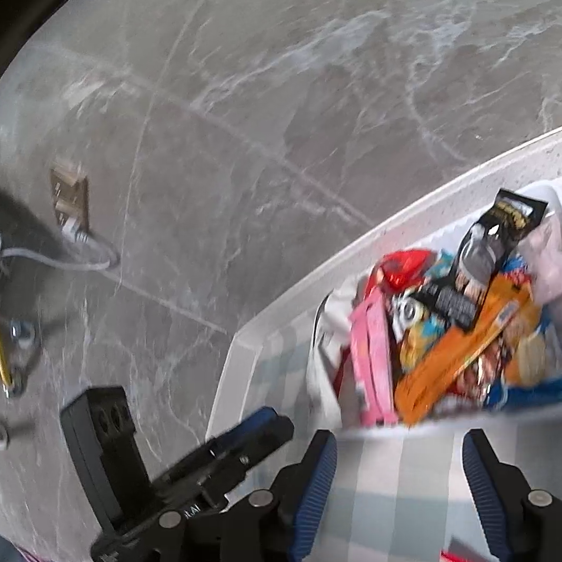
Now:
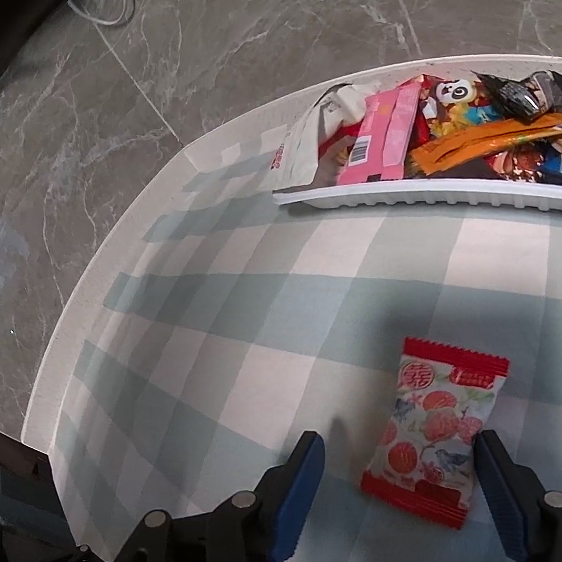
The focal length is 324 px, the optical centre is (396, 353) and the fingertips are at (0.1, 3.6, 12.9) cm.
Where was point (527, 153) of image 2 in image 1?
[479, 364]
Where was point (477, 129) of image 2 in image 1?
[434, 357]
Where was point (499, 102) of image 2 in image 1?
[441, 315]
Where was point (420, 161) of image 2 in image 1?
[403, 409]
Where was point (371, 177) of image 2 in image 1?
[378, 422]
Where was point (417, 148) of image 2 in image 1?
[399, 385]
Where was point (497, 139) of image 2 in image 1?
[449, 373]
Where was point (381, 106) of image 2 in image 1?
[359, 344]
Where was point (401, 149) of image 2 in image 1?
[388, 394]
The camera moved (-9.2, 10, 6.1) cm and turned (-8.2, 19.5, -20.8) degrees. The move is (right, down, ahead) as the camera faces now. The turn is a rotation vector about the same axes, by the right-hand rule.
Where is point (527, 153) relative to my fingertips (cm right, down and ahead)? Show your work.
Match in image 1: (479, 364)
Lens distortion: too large to triangulate
Depth ≈ 15.2 cm
Right of the camera ≈ 7.7 cm
Down from the camera ≈ -11.7 cm
From the fingertips = (right, down, depth) - fingertips = (7.7, -11.7, 15.2) - (0.1, 3.6, 12.9) = (7.6, -15.3, 2.3) cm
If I closed now, would that point be between the fingertips? no
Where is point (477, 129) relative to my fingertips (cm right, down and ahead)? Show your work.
Match in image 1: (434, 357)
Lens distortion: too large to triangulate
Depth ≈ 15.2 cm
Right of the camera ≈ 4.7 cm
Down from the camera ≈ -13.1 cm
From the fingertips = (right, down, depth) - fingertips = (4.7, -13.1, 15.2) - (0.1, 3.6, 12.9) = (4.6, -16.7, 2.3) cm
If I closed now, would that point be between the fingertips? no
